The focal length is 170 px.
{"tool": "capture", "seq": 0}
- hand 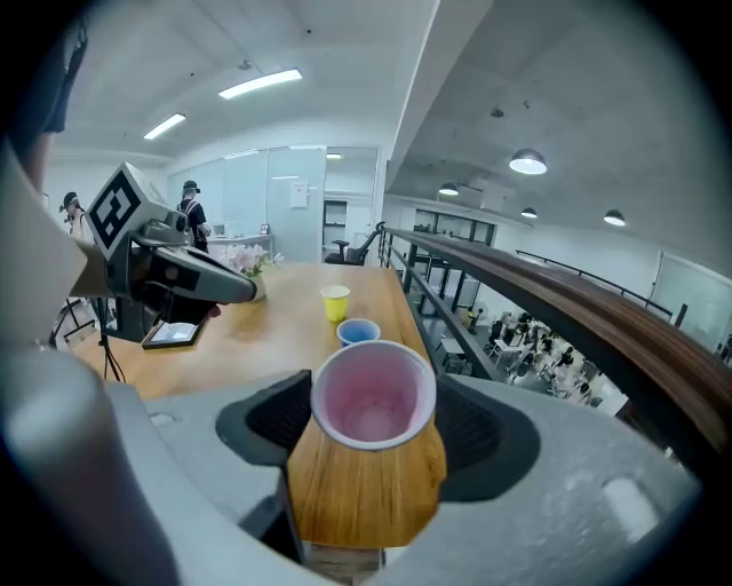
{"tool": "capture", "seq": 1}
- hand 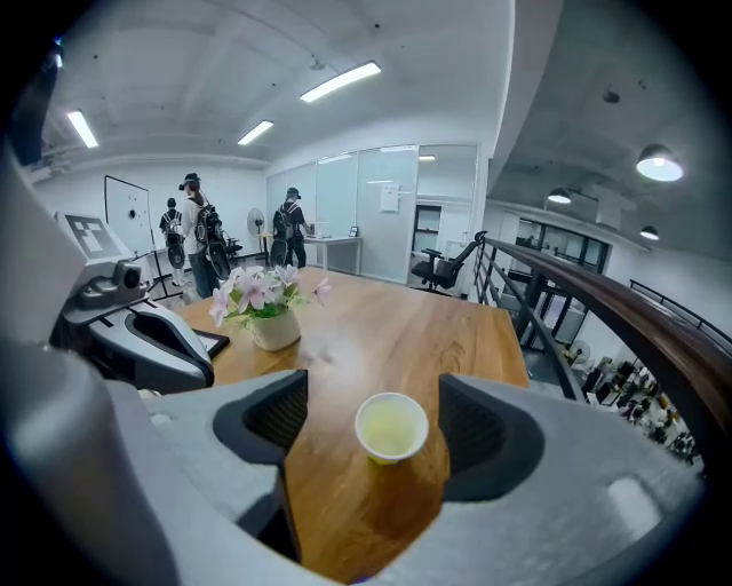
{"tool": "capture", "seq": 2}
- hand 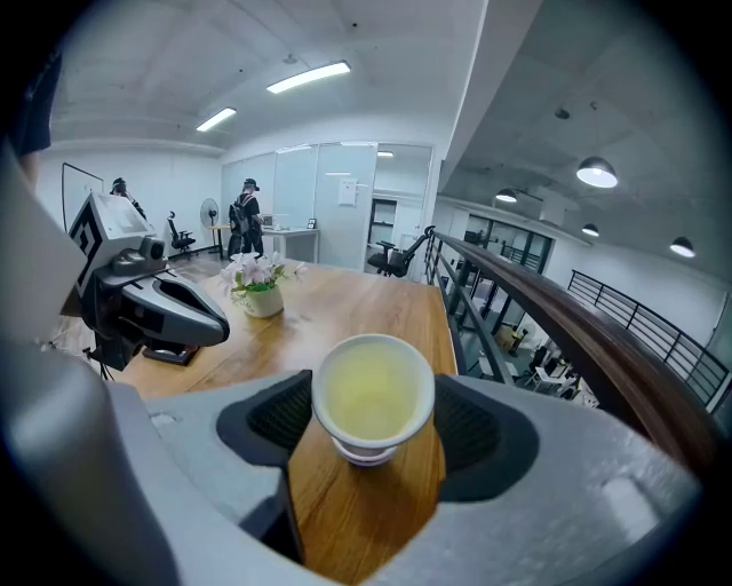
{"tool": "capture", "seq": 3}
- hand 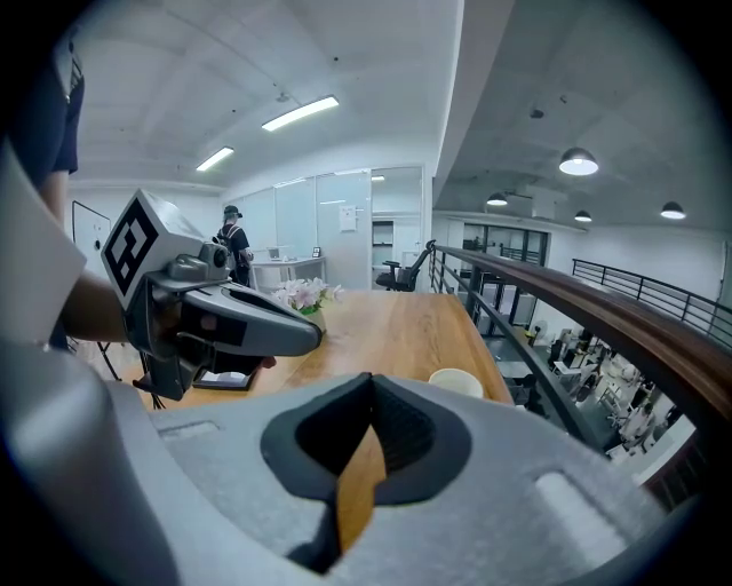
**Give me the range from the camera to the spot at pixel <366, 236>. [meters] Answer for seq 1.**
3.22

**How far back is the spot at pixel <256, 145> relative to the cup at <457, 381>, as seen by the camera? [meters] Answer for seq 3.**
2.67

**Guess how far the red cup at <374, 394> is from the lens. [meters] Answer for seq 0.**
0.11

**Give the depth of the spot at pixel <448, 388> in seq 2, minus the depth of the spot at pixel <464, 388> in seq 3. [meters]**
-0.15

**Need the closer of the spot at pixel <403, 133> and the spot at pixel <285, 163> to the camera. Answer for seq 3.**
spot at pixel <403, 133>

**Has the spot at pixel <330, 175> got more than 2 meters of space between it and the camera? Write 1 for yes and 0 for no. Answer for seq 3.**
1

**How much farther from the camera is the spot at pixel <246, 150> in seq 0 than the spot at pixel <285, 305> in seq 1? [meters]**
2.06

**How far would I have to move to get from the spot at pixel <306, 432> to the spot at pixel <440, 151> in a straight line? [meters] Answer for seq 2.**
3.33

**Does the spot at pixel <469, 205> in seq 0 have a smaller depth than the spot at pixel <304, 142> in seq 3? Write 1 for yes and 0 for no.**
0

